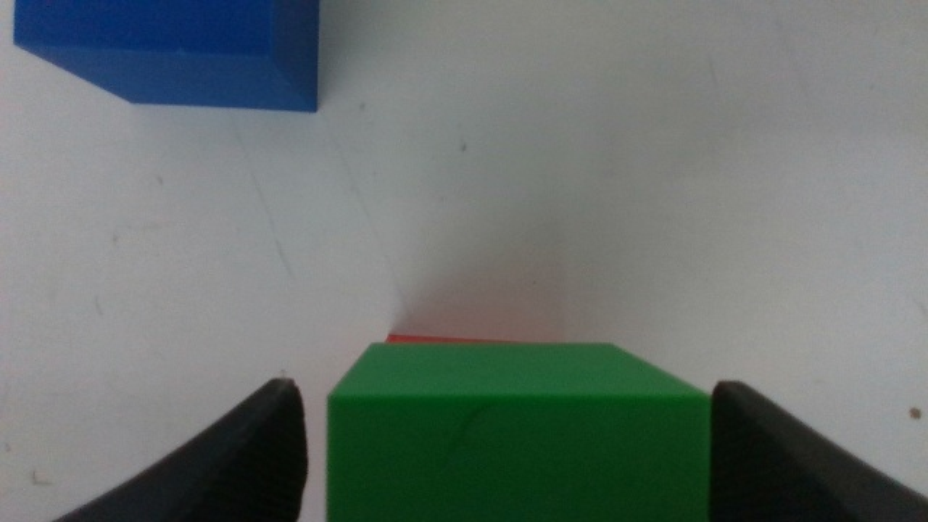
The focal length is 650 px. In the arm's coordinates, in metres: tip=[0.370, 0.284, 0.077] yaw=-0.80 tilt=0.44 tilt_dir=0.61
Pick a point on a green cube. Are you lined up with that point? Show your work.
Green cube: pixel (487, 432)
Spot straight below the gripper: (494, 441)
Error right in the picture ≈ -0.004 m
Error up in the picture ≈ 0.006 m
Picture right, in the arm's axes = (cos(yaw), sin(yaw)) = (cos(-0.80), sin(-0.80)) = (0.697, -0.717)
Picture up, in the arm's axes = (-sin(yaw), cos(yaw)) = (0.717, 0.697)
Move = error right * picture right + error up * picture up = -0.004 * (0.697, -0.717) + 0.006 * (0.717, 0.697) = (0.002, 0.007) m
Goal = tip + move = (0.370, 0.284) + (0.002, 0.007) = (0.372, 0.291) m
Length of the move = sqrt(0.002^2 + 0.007^2) = 0.007 m
Lined up (within 0.02 m)? 0.007 < 0.02, so yes
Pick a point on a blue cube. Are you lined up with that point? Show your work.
Blue cube: pixel (213, 52)
Spot straight below the gripper: (494, 441)
Error right in the picture ≈ -0.052 m
Error up in the picture ≈ 0.071 m
Picture right, in the arm's axes = (cos(yaw), sin(yaw)) = (cos(-0.80), sin(-0.80)) = (0.697, -0.717)
Picture up, in the arm's axes = (-sin(yaw), cos(yaw)) = (0.717, 0.697)
Move = error right * picture right + error up * picture up = -0.052 * (0.697, -0.717) + 0.071 * (0.717, 0.697) = (0.015, 0.087) m
Goal = tip + move = (0.370, 0.284) + (0.015, 0.087) = (0.385, 0.371) m
Length of the move = sqrt(0.015^2 + 0.087^2) = 0.088 m
Lined up (within 0.02 m)? 0.088 >= 0.02, so no
